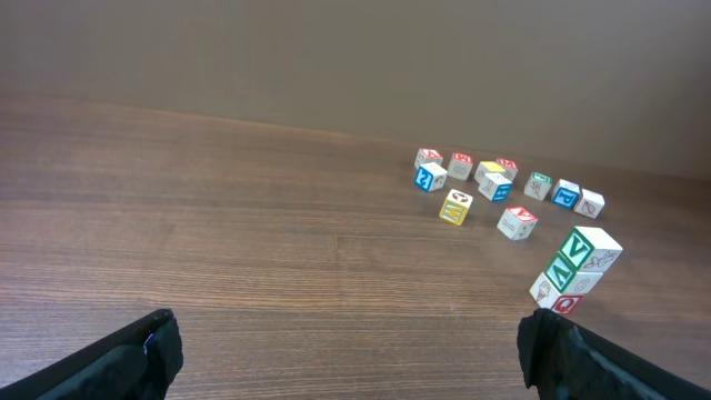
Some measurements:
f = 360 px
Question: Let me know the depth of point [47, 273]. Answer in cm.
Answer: It's 28.4 centimetres away.

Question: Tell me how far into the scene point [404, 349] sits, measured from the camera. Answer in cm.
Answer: Roughly 29.2 centimetres from the viewpoint.

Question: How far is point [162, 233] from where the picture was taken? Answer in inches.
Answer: Close to 13.6 inches.

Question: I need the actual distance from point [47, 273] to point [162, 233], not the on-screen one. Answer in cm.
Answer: About 9.0 centimetres apart.

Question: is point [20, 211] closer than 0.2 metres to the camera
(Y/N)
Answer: N

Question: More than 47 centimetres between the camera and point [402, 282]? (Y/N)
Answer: N

